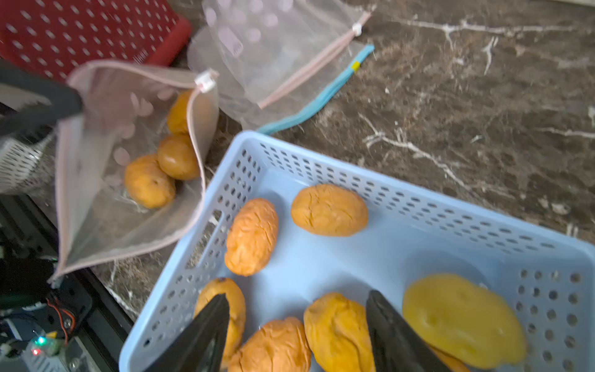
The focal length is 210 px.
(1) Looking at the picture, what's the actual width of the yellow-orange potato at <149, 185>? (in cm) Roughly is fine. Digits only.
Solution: 5
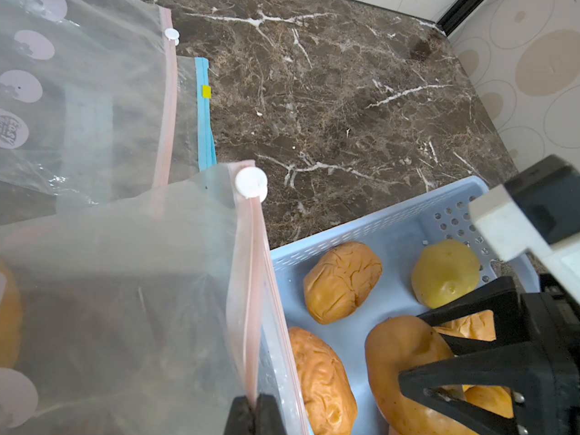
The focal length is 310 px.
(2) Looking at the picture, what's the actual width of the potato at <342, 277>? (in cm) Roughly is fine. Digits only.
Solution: 5
